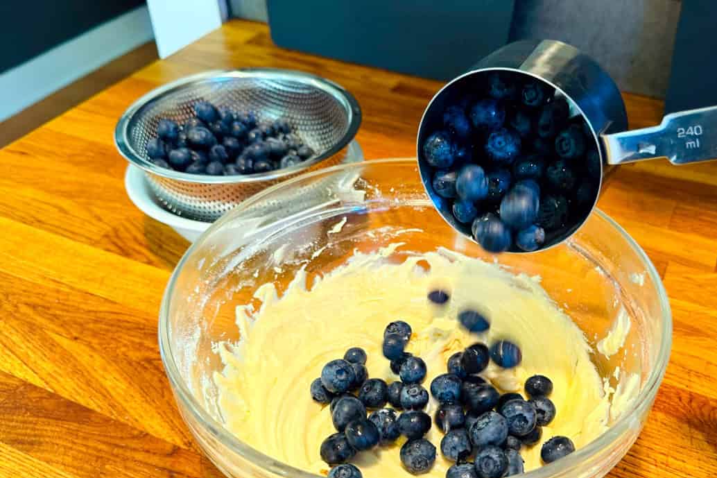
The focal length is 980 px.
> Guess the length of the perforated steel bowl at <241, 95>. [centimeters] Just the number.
16.0
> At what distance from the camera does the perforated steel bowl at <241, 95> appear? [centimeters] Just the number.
67.8
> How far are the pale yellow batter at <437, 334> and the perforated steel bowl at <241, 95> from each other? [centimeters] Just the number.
25.9
